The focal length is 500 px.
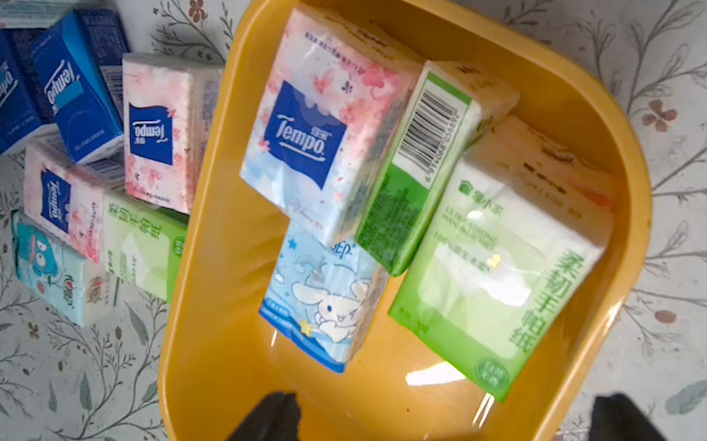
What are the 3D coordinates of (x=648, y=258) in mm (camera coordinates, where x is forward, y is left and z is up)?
(200, -128, -16)

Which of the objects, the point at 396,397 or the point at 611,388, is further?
the point at 396,397

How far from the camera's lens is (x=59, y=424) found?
1.642 ft

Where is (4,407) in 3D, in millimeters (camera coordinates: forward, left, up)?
(544, 299, -146)

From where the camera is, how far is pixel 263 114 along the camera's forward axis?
8.20 inches

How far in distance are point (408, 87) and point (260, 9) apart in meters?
0.062

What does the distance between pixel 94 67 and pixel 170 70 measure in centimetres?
6.2

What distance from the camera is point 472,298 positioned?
0.177 meters

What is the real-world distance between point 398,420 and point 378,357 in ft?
0.115

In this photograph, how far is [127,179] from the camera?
32.3cm

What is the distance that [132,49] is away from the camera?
33.7 cm

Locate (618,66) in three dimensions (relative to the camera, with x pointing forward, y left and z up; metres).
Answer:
(0.185, -0.110, 0.059)

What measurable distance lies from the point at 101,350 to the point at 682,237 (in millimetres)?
416

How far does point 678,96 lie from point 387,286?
0.166 m

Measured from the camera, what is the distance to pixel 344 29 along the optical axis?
18.7cm

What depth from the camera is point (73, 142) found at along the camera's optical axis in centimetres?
34.0

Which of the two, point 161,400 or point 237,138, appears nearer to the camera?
point 237,138

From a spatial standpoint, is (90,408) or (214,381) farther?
(90,408)

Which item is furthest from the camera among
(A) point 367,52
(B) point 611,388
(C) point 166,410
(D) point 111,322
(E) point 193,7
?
(D) point 111,322

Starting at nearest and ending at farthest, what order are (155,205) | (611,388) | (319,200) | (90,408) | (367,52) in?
(367,52)
(319,200)
(611,388)
(155,205)
(90,408)

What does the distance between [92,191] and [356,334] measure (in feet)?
0.645

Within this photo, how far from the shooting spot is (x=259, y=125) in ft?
0.692

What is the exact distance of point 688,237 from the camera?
189 mm
